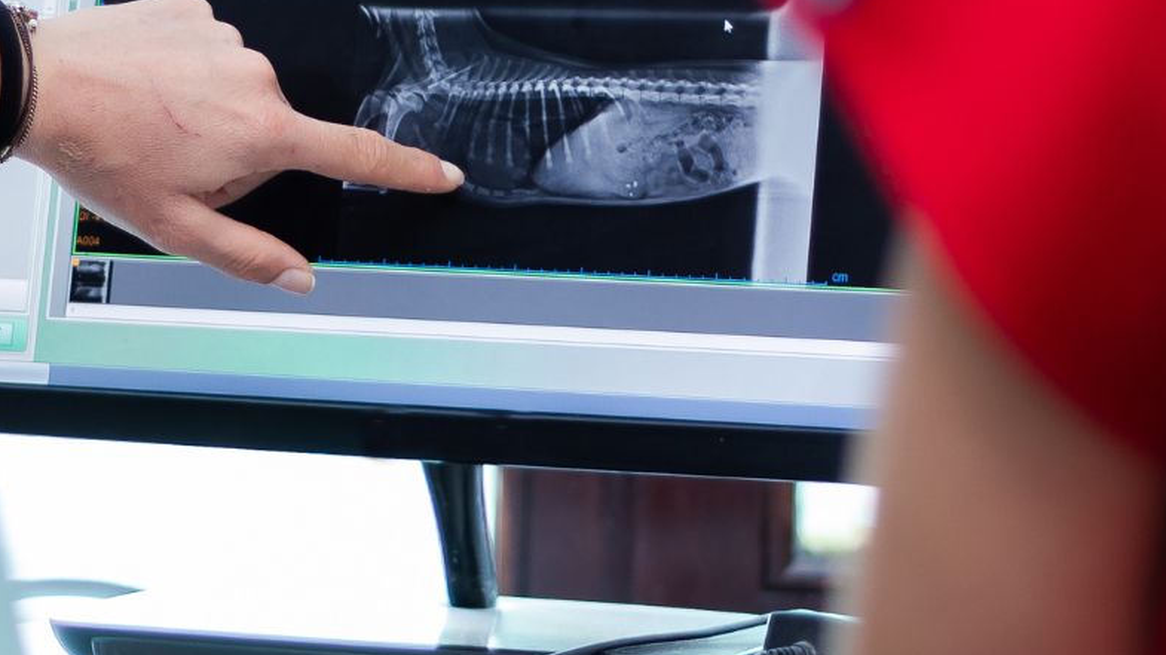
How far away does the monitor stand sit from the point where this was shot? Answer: About 102.6 centimetres
